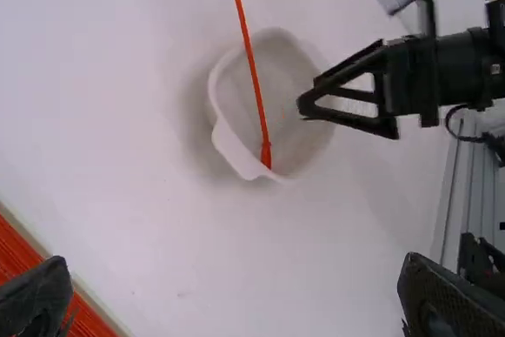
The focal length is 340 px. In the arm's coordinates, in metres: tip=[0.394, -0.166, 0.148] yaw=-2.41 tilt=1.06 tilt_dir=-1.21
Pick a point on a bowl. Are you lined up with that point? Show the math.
Bowl: at (225, 124)
Where the gripper would land if it went straight down: (93, 304)
Gap right in the image ≈ 0.078 m
Gap up in the image ≈ 0.147 m
Image right, in the arm's axes = (cos(yaw), sin(yaw)) = (cos(-2.41), sin(-2.41)) = (-0.744, -0.668)
Image up, in the arm's axes = (-sin(yaw), cos(yaw)) = (0.668, -0.744)
Move = gap right · image right + gap up · image up = 0.078 · (-0.744, -0.668) + 0.147 · (0.668, -0.744) = (0.040, -0.161) m
Goal = tip + move = (0.394, -0.166) + (0.040, -0.161) = (0.434, -0.327) m
Distance to move = √(0.040² + (-0.161)²) = 0.166 m
Lined up (within 0.02 m)? 0.166 ≥ 0.02, so no
